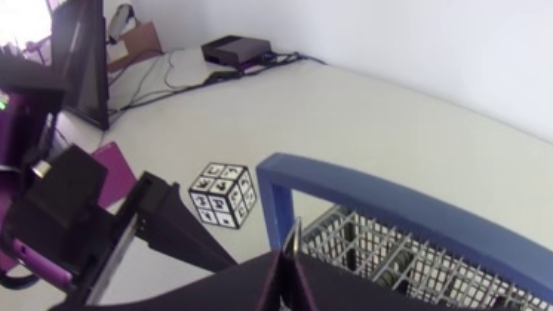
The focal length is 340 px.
Query: Checking: how far is the spot at pixel (x=449, y=209) from my camera right now? Measure in cm. Just the number.
Result: 11
Query: Find the real distance, not the image one, between the spot at pixel (x=217, y=206) and the spot at pixel (x=11, y=61). Measure in cm. Just the number.
Result: 31
Query: In the actual world, the spot at pixel (x=449, y=209) is how far from the spot at pixel (x=497, y=142)? Measure in cm. Just the number.
Result: 46
